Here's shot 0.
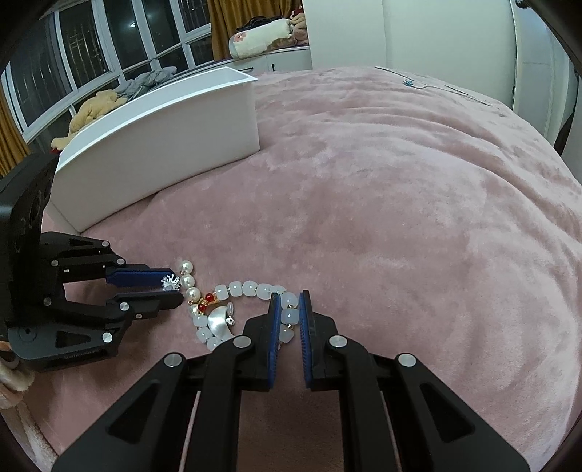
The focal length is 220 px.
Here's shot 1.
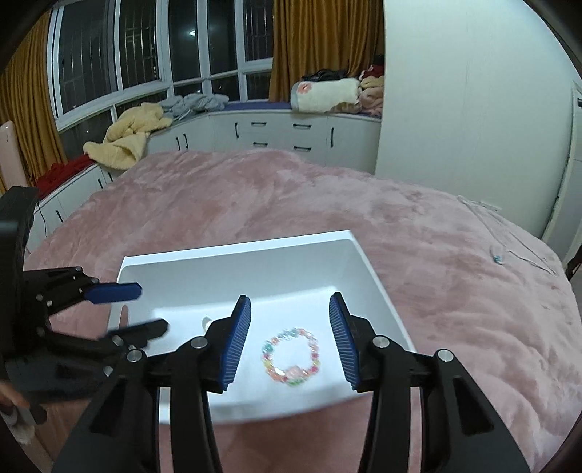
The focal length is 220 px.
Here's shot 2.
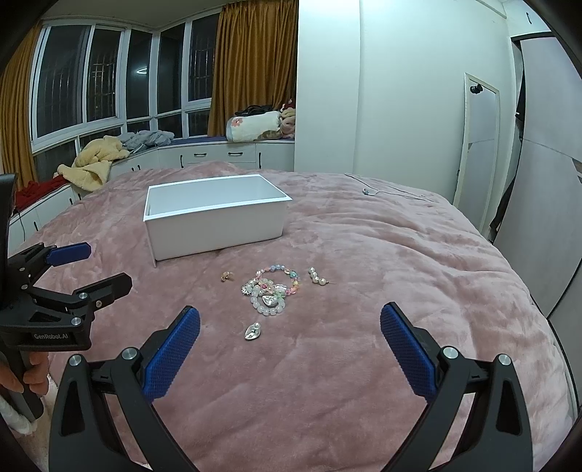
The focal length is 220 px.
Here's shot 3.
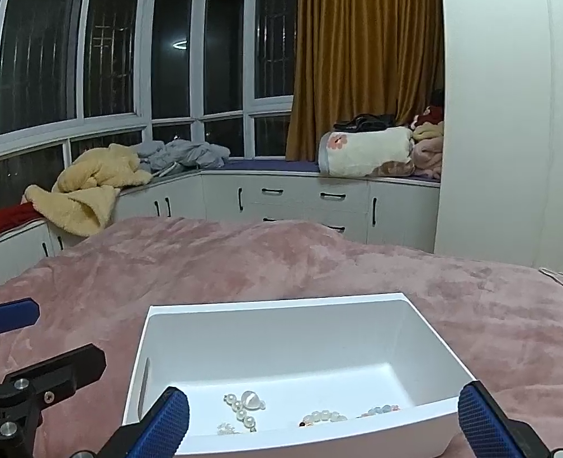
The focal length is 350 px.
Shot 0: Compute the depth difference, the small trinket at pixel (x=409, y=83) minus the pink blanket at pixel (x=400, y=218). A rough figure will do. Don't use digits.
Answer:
Seventeen centimetres.
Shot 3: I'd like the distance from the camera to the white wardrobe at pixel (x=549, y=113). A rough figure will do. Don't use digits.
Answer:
Eighty-seven centimetres.
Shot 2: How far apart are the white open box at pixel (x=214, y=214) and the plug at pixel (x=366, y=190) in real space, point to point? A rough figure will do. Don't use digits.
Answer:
Fifty-two centimetres.
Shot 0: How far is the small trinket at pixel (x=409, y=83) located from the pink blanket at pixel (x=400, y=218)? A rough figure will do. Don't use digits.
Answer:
Thirty-eight centimetres.
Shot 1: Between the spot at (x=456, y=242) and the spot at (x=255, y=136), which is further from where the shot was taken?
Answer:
The spot at (x=255, y=136).
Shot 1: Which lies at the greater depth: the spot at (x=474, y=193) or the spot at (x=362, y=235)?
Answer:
The spot at (x=474, y=193).
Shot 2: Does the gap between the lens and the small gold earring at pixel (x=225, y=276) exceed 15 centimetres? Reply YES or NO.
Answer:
YES.
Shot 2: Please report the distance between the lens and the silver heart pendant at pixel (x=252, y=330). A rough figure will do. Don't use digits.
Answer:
Twenty-nine centimetres.
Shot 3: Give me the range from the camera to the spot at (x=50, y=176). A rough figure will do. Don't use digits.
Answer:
One hundred eighty-two centimetres.
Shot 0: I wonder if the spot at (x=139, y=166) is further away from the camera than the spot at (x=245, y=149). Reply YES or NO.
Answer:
NO.
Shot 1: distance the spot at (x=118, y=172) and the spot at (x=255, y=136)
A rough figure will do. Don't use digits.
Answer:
One hundred six centimetres.
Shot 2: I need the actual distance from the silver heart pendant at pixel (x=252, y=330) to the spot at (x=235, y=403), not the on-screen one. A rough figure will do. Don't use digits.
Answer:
Eleven centimetres.
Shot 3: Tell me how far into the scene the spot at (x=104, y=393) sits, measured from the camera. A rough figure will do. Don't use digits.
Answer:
Thirty-three centimetres.
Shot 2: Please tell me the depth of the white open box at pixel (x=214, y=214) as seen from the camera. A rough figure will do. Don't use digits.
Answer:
Thirty-nine centimetres.
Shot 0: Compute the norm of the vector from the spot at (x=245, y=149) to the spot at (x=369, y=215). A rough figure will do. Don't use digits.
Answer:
Seventeen centimetres.
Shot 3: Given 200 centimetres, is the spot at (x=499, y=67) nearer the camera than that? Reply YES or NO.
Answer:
YES.
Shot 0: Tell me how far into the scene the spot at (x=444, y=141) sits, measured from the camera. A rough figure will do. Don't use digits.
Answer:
Twenty-one centimetres.
